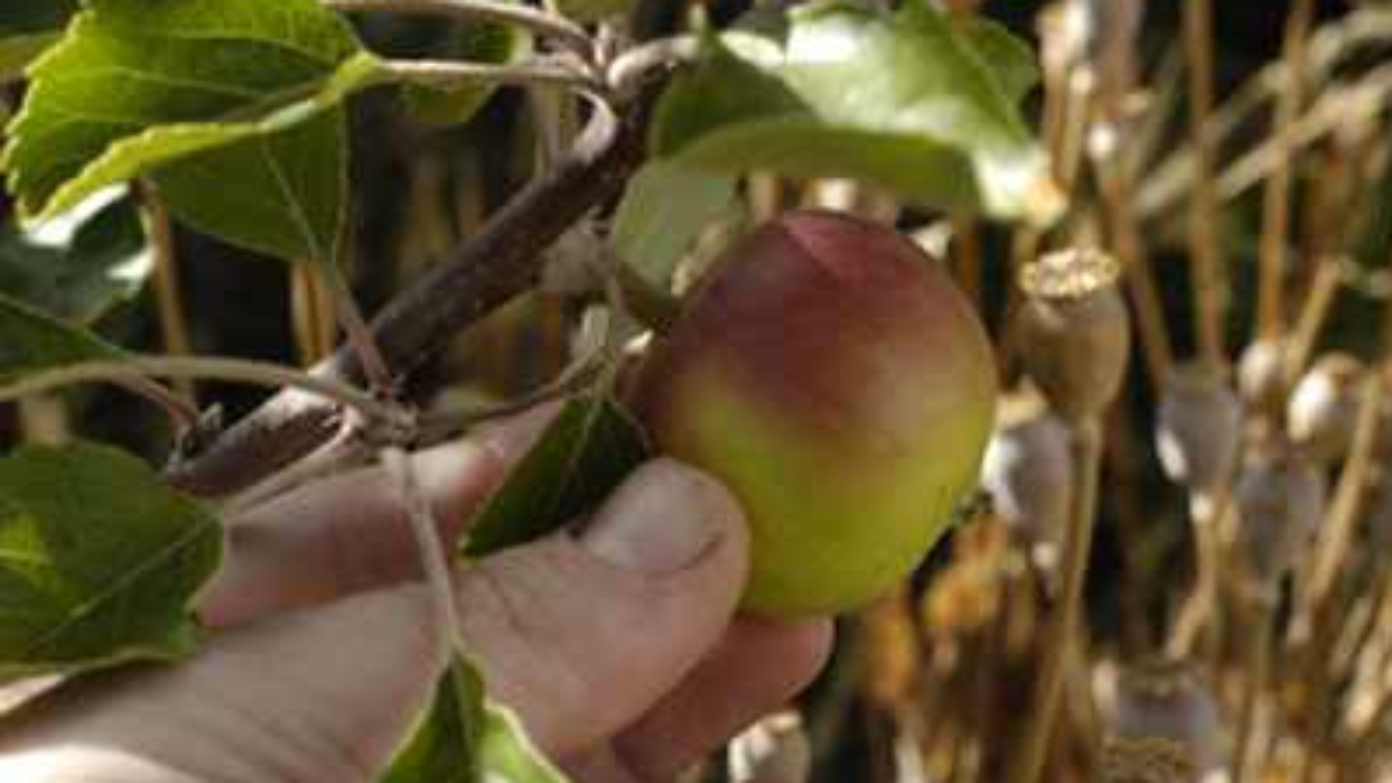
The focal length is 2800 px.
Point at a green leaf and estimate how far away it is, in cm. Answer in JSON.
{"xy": [862, 106], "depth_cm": 32.0}
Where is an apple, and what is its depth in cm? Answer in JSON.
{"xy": [827, 403], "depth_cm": 38.7}
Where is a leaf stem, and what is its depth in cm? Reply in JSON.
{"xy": [459, 12], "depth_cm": 37.0}
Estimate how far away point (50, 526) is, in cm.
37.3
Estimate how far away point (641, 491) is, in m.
0.385
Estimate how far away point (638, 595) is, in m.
0.413
